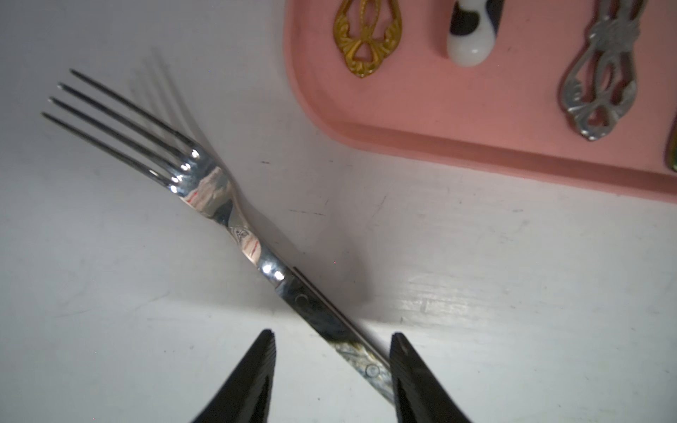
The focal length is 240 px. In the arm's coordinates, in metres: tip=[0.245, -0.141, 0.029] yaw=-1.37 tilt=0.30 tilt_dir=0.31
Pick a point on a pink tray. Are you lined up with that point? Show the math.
Pink tray: pixel (483, 116)
Going straight down, the gripper lands at: (336, 313)
Offset right in the image ≈ 0.059 m
Offset up in the image ≈ 0.082 m
Image right, in the arm's axes = (cos(yaw), sin(yaw)) = (cos(-1.37), sin(-1.37)) = (0.199, -0.980)
Image up, in the arm's axes = (-sin(yaw), cos(yaw)) = (0.980, 0.199)
Move = offset right × image right + offset up × image up = 0.059 × (0.199, -0.980) + 0.082 × (0.980, 0.199) = (0.092, -0.042) m
Target = tip + move = (0.245, -0.141) + (0.092, -0.042) = (0.337, -0.183) m
Distance to move = √(0.092² + (-0.042)²) = 0.101 m
Lined up (within 0.02 m)? 0.101 ≥ 0.02, so no
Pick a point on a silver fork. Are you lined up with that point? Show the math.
Silver fork: pixel (189, 173)
Going straight down, the gripper lands at: (336, 313)
Offset right in the image ≈ -0.067 m
Offset up in the image ≈ 0.062 m
Image right, in the arm's axes = (cos(yaw), sin(yaw)) = (cos(-1.37), sin(-1.37)) = (0.199, -0.980)
Image up, in the arm's axes = (-sin(yaw), cos(yaw)) = (0.980, 0.199)
Move = offset right × image right + offset up × image up = -0.067 × (0.199, -0.980) + 0.062 × (0.980, 0.199) = (0.047, 0.078) m
Target = tip + move = (0.245, -0.141) + (0.047, 0.078) = (0.292, -0.063) m
Distance to move = √(0.047² + 0.078²) = 0.091 m
Lined up (within 0.02 m)? 0.091 ≥ 0.02, so no
